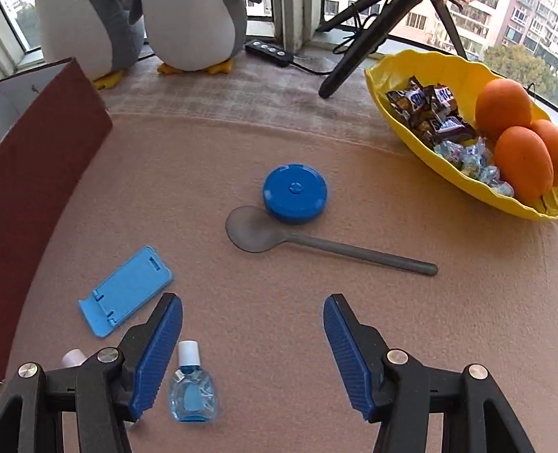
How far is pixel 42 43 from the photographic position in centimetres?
26.1

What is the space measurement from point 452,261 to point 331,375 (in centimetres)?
13.2

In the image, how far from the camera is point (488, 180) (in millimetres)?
208

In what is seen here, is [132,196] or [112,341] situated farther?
[132,196]

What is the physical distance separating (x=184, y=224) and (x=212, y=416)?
0.146 metres

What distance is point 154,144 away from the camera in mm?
265

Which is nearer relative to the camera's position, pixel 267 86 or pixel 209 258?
pixel 209 258

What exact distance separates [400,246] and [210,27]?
0.960ft

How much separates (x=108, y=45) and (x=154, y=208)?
25.9 centimetres

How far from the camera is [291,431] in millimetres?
156

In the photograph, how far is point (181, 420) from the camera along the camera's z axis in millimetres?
147

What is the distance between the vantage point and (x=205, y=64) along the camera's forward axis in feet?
0.997

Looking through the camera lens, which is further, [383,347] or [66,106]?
[66,106]

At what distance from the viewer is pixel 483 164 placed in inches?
8.56

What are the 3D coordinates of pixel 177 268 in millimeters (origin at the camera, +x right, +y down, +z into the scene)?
(-76, 32, 207)

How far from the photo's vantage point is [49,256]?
20.9 centimetres

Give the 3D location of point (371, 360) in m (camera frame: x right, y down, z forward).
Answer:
(0.028, 0.039, 0.076)

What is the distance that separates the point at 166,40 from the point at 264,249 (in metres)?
0.274

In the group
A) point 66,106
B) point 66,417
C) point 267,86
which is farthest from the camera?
point 267,86

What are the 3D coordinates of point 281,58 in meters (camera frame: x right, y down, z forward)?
(0.007, -0.208, 0.318)

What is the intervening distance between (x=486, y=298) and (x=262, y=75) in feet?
1.089

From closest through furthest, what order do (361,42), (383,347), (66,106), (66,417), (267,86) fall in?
(383,347)
(66,417)
(66,106)
(361,42)
(267,86)

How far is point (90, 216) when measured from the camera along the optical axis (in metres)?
0.228
